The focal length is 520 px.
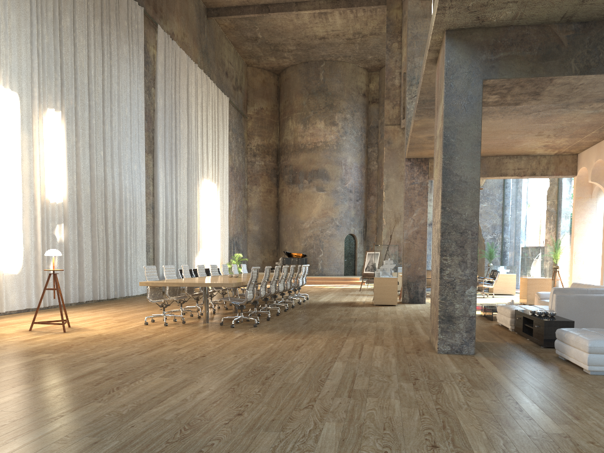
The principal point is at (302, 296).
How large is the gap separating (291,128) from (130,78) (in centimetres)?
1411

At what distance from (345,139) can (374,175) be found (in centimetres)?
274

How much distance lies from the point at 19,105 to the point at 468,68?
29.0 ft

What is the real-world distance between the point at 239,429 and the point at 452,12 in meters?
5.01

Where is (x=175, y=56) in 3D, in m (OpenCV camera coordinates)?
(-4.40, -8.34, 18.04)

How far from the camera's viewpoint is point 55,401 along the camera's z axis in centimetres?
411

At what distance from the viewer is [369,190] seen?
29006 mm

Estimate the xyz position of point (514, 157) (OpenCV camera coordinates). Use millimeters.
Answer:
(5435, -3558, 13286)

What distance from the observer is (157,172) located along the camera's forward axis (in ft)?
55.4

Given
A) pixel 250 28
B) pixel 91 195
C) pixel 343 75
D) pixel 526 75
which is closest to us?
pixel 526 75

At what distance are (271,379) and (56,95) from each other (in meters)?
9.99

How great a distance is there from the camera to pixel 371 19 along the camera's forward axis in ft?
73.6

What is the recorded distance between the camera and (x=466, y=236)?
622 cm

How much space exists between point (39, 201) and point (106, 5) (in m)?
6.18

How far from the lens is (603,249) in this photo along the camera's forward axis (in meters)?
11.4

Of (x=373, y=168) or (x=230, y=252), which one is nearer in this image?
(x=230, y=252)

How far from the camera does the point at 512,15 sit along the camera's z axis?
5.73 m

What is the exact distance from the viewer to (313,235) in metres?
27.7

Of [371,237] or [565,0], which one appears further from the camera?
[371,237]

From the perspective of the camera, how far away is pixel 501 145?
12.1 m

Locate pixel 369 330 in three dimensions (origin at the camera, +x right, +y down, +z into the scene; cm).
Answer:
(110, 55, 844)

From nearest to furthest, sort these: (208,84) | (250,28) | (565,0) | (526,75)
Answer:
(565,0) < (526,75) < (208,84) < (250,28)

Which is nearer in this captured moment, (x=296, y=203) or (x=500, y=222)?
(x=500, y=222)
